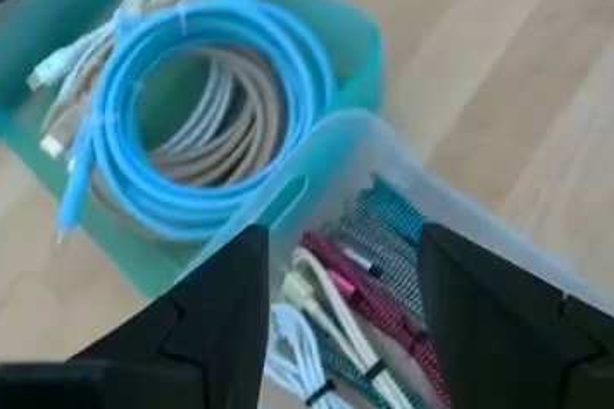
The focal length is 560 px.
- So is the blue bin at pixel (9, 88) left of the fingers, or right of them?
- left
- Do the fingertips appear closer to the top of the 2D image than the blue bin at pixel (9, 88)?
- no
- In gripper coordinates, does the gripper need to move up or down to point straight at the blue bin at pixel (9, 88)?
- down
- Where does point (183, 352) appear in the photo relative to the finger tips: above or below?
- below
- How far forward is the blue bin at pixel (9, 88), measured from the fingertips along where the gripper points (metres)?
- ~0.320 m
